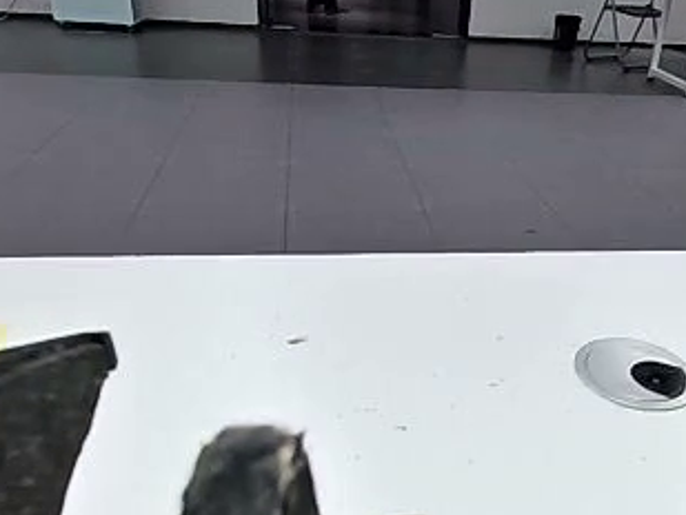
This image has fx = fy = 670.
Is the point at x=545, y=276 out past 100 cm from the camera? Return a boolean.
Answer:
false
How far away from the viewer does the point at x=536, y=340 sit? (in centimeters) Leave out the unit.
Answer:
34.3
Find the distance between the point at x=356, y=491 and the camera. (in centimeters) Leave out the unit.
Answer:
24.5
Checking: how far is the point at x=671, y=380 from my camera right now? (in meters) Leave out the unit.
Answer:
0.307
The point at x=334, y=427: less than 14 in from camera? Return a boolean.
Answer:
true
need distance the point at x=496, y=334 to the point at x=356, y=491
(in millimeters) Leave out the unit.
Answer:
136
